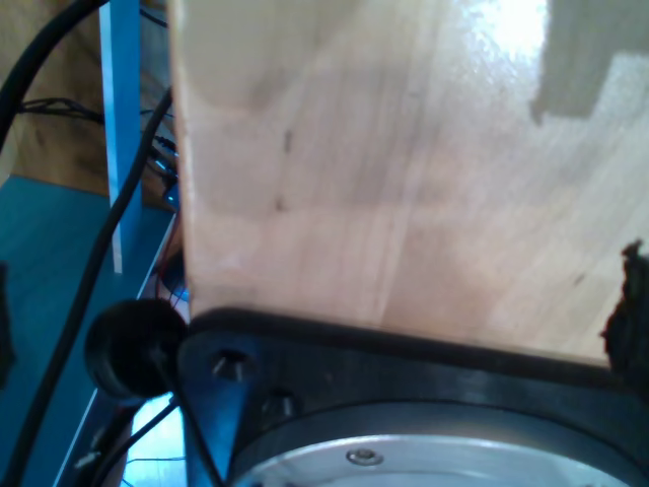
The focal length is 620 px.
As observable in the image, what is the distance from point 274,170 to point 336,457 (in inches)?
2.92

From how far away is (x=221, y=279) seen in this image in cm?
12.7

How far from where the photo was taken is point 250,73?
0.10 m

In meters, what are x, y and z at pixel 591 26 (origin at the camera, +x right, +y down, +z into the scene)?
(0.038, -0.031, 0.087)

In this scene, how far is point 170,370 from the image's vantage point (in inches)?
5.64

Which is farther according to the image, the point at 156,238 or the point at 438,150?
the point at 156,238

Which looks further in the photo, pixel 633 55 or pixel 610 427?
pixel 610 427

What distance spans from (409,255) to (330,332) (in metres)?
0.03

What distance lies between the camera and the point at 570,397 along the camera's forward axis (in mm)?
132

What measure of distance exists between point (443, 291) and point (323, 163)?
0.123 feet

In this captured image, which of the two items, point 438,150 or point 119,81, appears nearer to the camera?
point 438,150

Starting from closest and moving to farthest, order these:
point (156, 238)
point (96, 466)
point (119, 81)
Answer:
point (96, 466) < point (119, 81) < point (156, 238)

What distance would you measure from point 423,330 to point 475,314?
1.2cm

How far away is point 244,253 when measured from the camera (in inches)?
4.80

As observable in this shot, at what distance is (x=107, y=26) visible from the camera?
75.9 cm

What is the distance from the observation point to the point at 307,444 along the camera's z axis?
14.3cm

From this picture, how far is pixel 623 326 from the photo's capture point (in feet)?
0.42

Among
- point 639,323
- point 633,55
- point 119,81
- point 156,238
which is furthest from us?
point 156,238

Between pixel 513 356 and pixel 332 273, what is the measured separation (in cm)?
4.4

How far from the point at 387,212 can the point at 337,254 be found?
14 mm

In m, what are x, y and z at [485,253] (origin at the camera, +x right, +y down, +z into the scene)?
(0.030, 0.001, 0.116)

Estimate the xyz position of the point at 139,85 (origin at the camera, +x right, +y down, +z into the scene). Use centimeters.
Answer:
(-25.9, -23.0, 88.2)

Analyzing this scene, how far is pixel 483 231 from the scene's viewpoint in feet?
0.37
